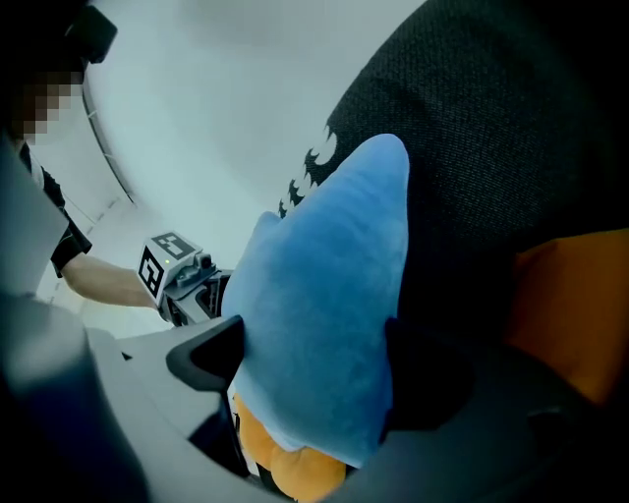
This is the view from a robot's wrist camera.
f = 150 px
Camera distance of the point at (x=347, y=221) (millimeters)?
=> I'd estimate 80 mm.
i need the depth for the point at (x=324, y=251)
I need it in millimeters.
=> 76 mm.
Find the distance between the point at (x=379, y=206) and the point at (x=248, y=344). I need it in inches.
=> ~4.7 in
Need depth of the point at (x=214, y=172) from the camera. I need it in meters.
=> Roughly 0.374 m from the viewpoint.
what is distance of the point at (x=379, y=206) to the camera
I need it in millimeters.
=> The camera is 84 mm from the point at (x=379, y=206).
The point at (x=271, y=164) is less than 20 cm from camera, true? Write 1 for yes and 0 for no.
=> 0
